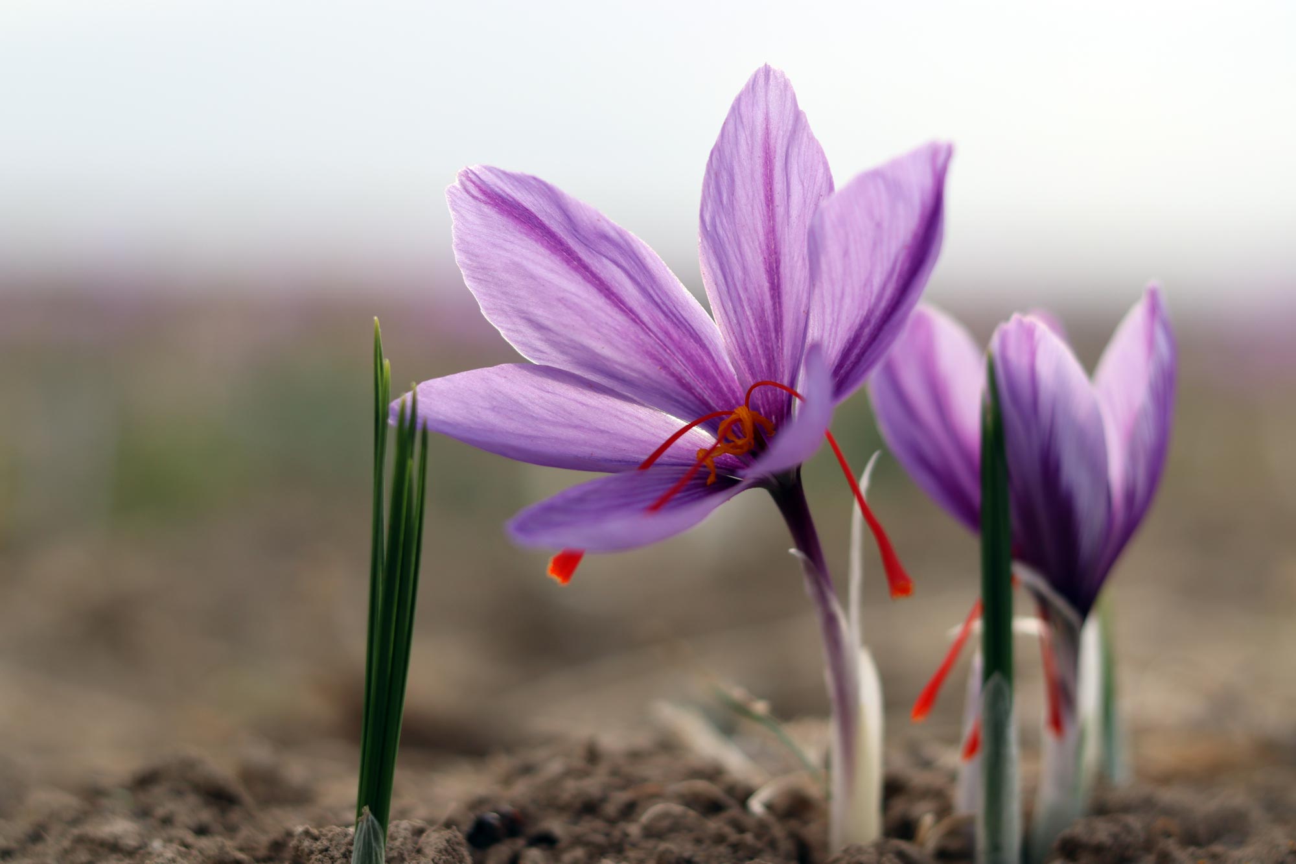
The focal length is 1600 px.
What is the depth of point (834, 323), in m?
0.16
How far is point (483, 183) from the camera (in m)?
0.16
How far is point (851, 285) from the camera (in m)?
0.15
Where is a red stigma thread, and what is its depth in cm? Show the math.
Position in the image: (876, 527)
Edge pixels: (828, 432), (907, 595)
Size in pixels = sqrt((907 - 828)^2 + (595 - 432)^2) = 181 px
True size ≈ 1.8 cm
Depth = focal length * true size / size in pixels = 1600 * 1.8 / 181 = 15.9 cm
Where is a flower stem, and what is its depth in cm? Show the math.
Position in the image: (832, 651)
Edge pixels: (798, 472), (853, 840)
Size in pixels = sqrt((853 - 798)^2 + (840 - 472)^2) = 372 px
True size ≈ 4.1 cm
Depth = focal length * true size / size in pixels = 1600 * 4.1 / 372 = 17.6 cm
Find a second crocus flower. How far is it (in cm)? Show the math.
Position in the image: (1048, 472)
Edge pixels: (1017, 317), (1072, 815)
Size in pixels = sqrt((1072 - 1017)^2 + (815 - 317)^2) = 501 px
True size ≈ 5.8 cm
Depth = focal length * true size / size in pixels = 1600 * 5.8 / 501 = 18.5 cm
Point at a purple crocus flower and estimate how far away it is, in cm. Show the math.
Position in the image: (682, 357)
Edge pixels: (510, 523), (946, 144)
Size in pixels = sqrt((946 - 510)^2 + (523 - 144)^2) = 578 px
True size ≈ 5.8 cm
Depth = focal length * true size / size in pixels = 1600 * 5.8 / 578 = 16.1 cm
